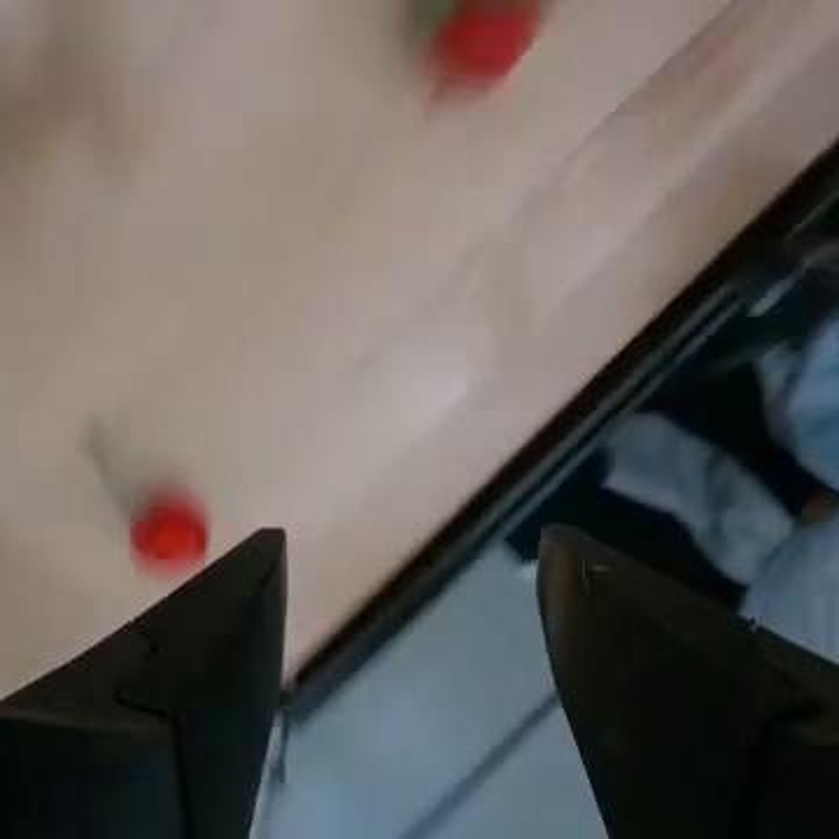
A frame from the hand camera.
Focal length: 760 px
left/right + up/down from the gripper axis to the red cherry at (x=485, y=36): right: 0.035 metres; up: 0.087 metres
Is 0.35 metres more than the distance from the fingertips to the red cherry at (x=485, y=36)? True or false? true
